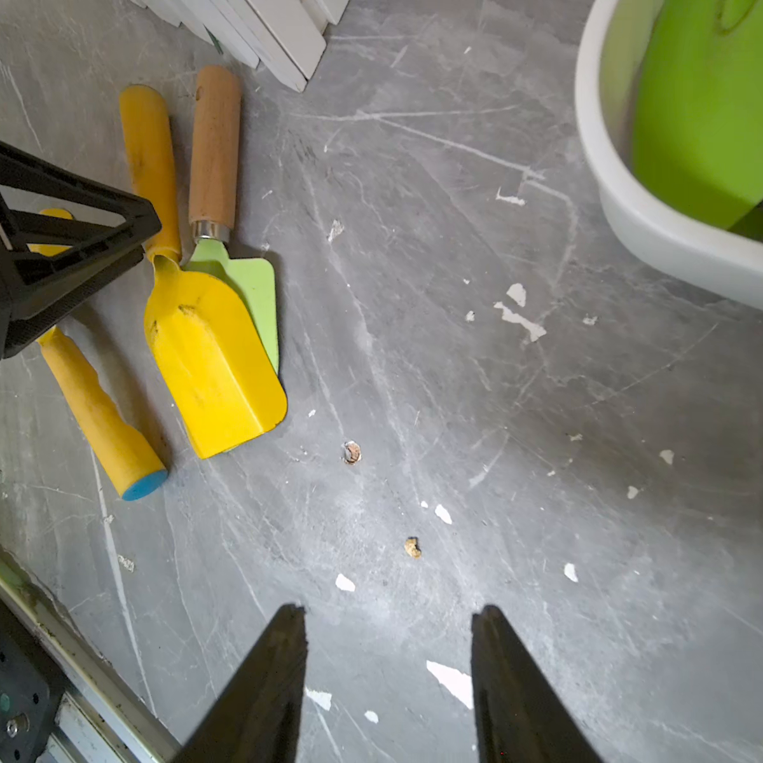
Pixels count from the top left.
Please give the three-axis offset from the jaws to the green shovel at x=258, y=291.

6.4cm left, 2.9cm up, 15.6cm forward.

Determine if the end effector, advanced 20cm along its pointing direction, would still be short of the blue-tipped handle at x=101, y=417.

Nope.

Given the gripper's current pointing direction, how far ahead of the fingertips is the yellow shovel at x=213, y=357?

13.4cm.

Does the end effector have to travel left to line up with the yellow shovel at x=213, y=357?

Yep.

State the lateral offset of the blue-tipped handle at x=101, y=417 with respect to the gripper tips.

15.7cm left.

